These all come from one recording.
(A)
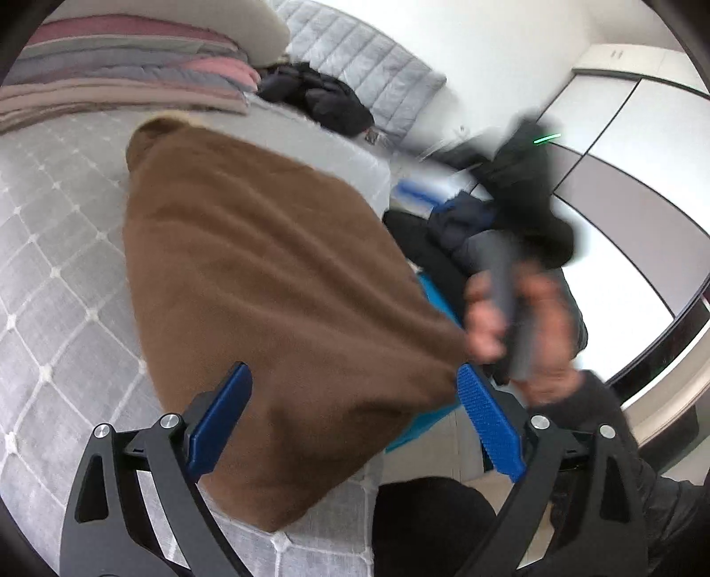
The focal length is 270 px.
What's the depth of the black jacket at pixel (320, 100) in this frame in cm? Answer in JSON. {"result_cm": 98.0}
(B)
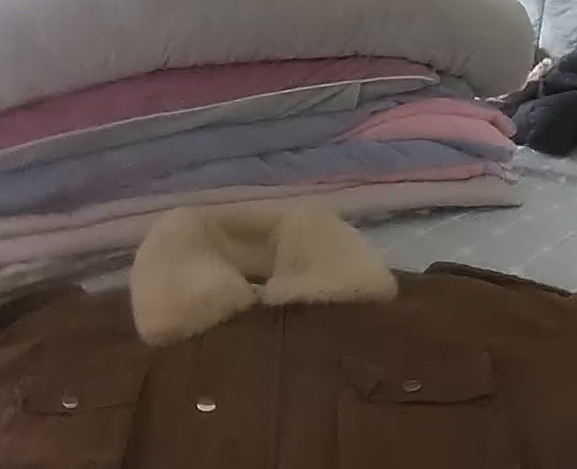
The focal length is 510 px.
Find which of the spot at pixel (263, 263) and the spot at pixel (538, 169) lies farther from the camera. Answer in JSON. {"result": "spot at pixel (538, 169)"}
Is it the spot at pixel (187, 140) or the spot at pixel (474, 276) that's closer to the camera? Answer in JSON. {"result": "spot at pixel (474, 276)"}
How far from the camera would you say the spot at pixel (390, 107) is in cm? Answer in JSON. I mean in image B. {"result_cm": 74.5}
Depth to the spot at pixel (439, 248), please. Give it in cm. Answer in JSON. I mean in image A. {"result_cm": 47.0}
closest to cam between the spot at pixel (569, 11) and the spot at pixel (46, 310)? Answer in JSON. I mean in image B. {"result": "spot at pixel (46, 310)"}
